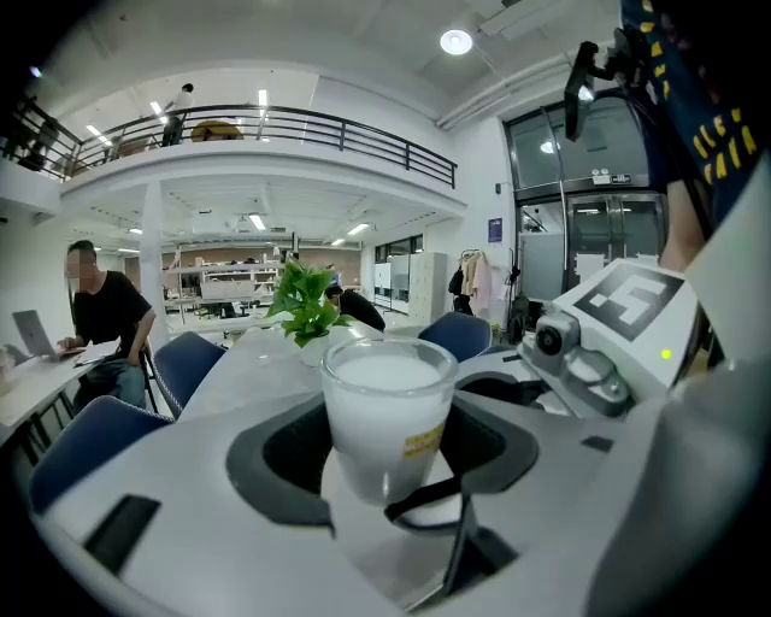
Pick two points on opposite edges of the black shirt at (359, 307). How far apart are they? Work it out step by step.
Physical size ≈ 55.2 cm
Edges: (340, 299), (383, 318)
Size in the image = √((383 − 340)² + (318 − 299)²) = 47 px
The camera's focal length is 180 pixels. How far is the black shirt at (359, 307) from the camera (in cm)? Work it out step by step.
Depth = focal length × physical size / size in the image = 180 × 55.2 / 47 = 211.4 cm
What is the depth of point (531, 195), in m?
2.49
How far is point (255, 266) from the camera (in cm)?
206.7
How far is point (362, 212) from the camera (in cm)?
402.0
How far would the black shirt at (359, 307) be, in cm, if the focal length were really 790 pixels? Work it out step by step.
Depth = focal length × physical size / size in the image = 790 × 55.2 / 47 = 927.8 cm
